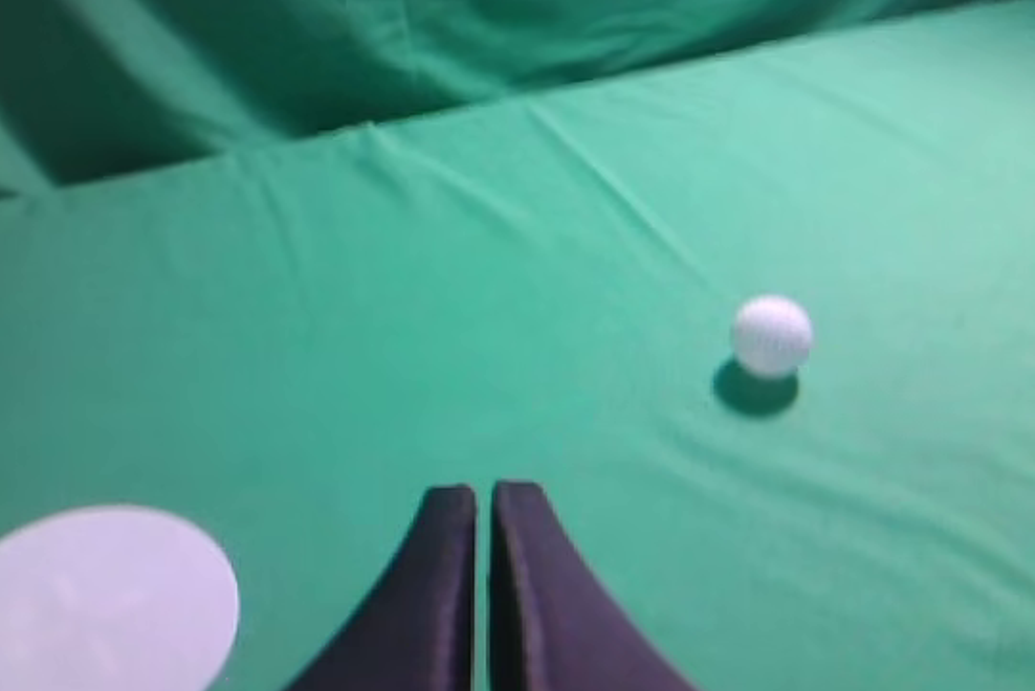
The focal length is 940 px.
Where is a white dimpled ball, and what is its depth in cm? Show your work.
Pixel: (773, 335)
Endpoints: (772, 297), (772, 378)
Apparent size = 378 − 297 = 81 px
True size ≈ 4.0 cm
Depth = focal length × true size / apparent size = 940 × 4.0 / 81 = 46.4 cm
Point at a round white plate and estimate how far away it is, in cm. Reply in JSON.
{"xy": [85, 628], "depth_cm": 37.6}
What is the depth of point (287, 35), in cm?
71.9
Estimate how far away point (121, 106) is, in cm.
69.8
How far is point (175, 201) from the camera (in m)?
0.668
